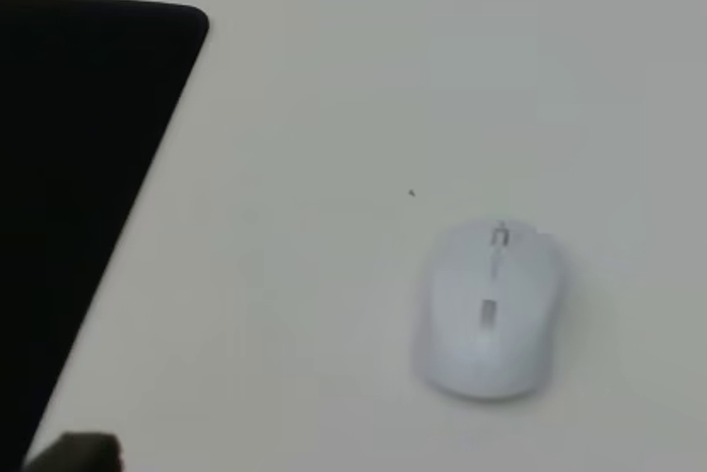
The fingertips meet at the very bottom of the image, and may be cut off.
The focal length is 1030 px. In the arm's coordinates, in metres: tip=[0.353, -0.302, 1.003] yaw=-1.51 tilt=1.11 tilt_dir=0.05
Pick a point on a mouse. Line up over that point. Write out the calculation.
Mouse: pixel (491, 310)
Spot straight below the gripper: below the picture
Error right in the picture ≈ 0.033 m
Error up in the picture ≈ 0.177 m
Picture right, in the arm's axes = (cos(yaw), sin(yaw)) = (cos(-1.51), sin(-1.51)) = (0.061, -0.998)
Picture up, in the arm's axes = (-sin(yaw), cos(yaw)) = (0.998, 0.061)
Move = error right · picture right + error up · picture up = 0.033 · (0.061, -0.998) + 0.177 · (0.998, 0.061) = (0.179, -0.022) m
Goal = tip + move = (0.353, -0.302) + (0.179, -0.022) = (0.532, -0.324) m
Length of the move = √(0.179² + (-0.022)²) = 0.180 m
Lined up before the move (within 0.02 m)? 0.180 ≥ 0.02, so no
